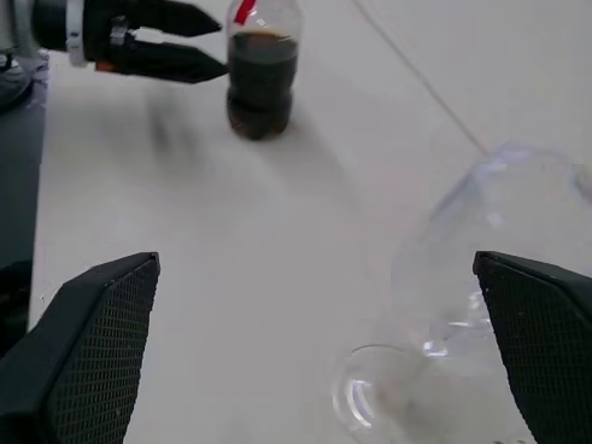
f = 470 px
**Question:** I need the width of the dark drink seen at column 263, row 56.
(A) 92 mm (B) 165 mm (C) 52 mm (D) 295 mm
**Answer:** (C) 52 mm

**Question:** Determine the length of the dark drink seen at column 263, row 56.
(A) 543 mm (B) 90 mm (C) 164 mm (D) 298 mm
**Answer:** (B) 90 mm

